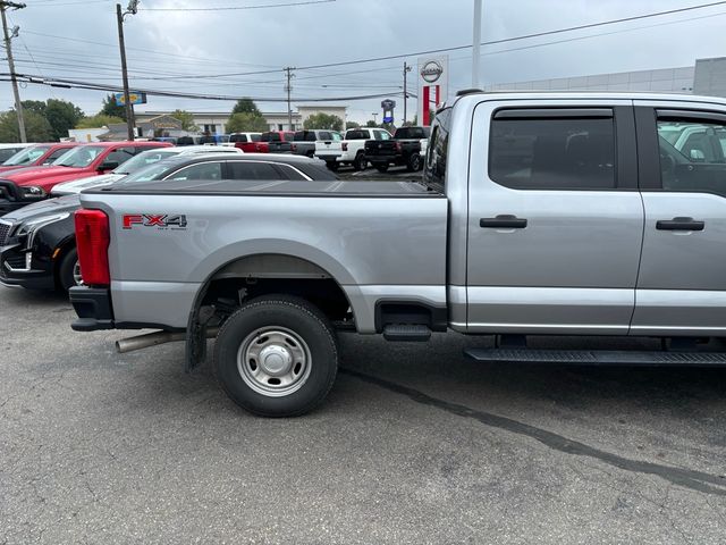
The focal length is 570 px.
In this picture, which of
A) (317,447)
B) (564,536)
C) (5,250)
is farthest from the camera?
(5,250)

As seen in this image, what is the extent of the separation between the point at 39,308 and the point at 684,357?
6.61 m

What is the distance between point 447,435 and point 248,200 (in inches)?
76.7

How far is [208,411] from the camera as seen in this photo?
3.99 m

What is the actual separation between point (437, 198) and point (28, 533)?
9.12 feet

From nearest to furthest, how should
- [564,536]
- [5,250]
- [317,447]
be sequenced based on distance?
[564,536] < [317,447] < [5,250]

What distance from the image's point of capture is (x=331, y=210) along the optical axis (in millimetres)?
3514

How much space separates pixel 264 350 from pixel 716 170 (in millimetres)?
3146

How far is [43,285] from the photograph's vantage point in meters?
6.48

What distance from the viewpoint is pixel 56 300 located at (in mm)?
7027

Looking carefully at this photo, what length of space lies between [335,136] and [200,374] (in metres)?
25.2

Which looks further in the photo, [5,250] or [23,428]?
[5,250]

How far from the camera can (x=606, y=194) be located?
11.5 feet

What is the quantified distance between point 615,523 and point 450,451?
981mm

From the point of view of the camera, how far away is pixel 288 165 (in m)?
7.50

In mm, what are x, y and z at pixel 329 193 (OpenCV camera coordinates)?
(-213, -502, 3625)

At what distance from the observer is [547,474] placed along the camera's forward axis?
3180 mm

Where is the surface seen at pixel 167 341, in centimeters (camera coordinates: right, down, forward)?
(-138, 48, 400)

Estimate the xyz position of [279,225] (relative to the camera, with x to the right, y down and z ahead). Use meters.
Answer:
(-0.52, -0.29, 3.55)

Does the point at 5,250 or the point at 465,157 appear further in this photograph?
the point at 5,250

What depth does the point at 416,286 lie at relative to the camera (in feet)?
11.8

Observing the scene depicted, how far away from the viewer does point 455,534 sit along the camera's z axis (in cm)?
268

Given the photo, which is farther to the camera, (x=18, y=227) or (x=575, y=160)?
(x=18, y=227)
